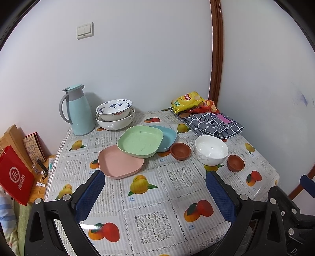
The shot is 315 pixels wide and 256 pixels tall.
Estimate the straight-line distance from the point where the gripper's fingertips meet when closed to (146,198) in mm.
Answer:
207

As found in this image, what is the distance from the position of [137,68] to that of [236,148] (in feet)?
2.057

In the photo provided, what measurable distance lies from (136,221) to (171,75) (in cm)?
71.9

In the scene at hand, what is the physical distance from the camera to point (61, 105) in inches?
15.50

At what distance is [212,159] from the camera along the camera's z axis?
33.0 cm

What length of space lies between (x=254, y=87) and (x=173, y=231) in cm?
74.3

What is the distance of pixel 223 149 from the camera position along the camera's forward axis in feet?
1.237

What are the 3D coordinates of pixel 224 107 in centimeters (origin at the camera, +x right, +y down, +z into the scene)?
(49.2, -20.6, 73.8)

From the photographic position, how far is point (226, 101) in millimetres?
712

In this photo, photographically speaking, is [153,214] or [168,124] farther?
[168,124]

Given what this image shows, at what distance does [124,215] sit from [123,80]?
2.008 ft

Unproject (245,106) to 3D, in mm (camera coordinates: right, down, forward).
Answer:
(539, -185, 556)

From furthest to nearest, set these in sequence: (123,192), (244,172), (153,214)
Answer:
(244,172)
(123,192)
(153,214)

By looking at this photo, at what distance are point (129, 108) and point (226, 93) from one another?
25.32 inches

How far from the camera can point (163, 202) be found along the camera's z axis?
28.3 centimetres

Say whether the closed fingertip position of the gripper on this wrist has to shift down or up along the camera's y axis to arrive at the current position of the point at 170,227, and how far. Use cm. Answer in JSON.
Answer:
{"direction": "down", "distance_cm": 17.7}

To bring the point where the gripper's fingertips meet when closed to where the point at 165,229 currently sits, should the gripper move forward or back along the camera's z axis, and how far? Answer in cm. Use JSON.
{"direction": "forward", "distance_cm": 9.1}

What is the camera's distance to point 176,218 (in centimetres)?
24.3

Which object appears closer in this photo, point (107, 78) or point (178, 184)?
point (178, 184)

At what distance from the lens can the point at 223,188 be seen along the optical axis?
0.253 feet

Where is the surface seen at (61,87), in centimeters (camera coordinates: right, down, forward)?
(-51.4, -27.2, 47.4)

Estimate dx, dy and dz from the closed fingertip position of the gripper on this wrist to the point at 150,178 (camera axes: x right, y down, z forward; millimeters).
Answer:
(-14, 87, 216)

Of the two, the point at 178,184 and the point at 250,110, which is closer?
the point at 178,184

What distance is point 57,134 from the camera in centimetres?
59.4

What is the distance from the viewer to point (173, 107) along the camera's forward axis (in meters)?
0.661

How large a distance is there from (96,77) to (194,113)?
587 millimetres

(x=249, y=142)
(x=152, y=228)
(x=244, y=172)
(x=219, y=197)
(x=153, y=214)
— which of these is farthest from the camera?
(x=249, y=142)
